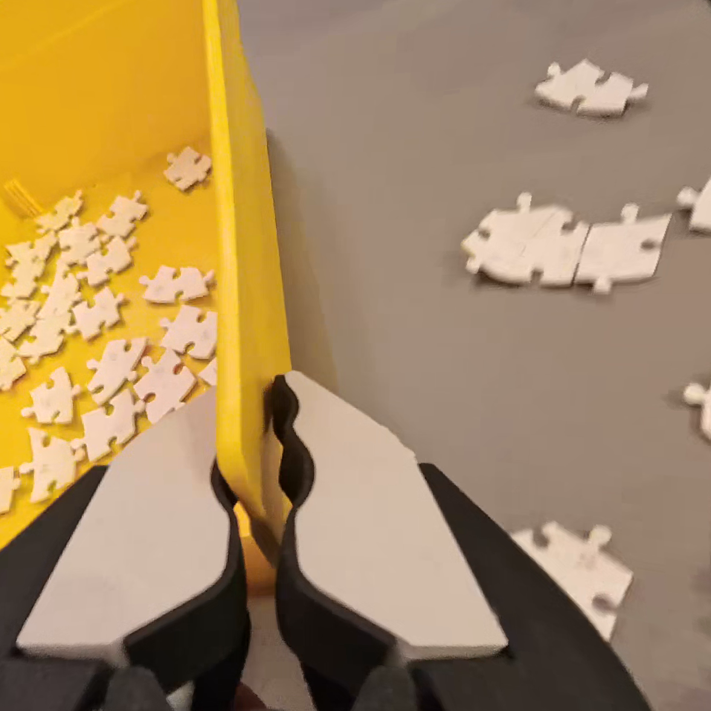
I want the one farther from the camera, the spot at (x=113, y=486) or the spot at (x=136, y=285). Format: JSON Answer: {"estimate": "spot at (x=136, y=285)"}
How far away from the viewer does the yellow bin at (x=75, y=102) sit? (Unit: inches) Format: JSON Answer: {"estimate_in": 10.8}
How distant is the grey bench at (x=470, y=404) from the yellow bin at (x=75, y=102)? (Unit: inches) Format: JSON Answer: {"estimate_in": 10.7}
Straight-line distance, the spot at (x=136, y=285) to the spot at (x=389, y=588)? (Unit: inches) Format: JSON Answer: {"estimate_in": 9.3}
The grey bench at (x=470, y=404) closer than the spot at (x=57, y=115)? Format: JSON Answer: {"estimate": true}
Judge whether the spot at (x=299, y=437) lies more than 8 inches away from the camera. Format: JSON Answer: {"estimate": false}
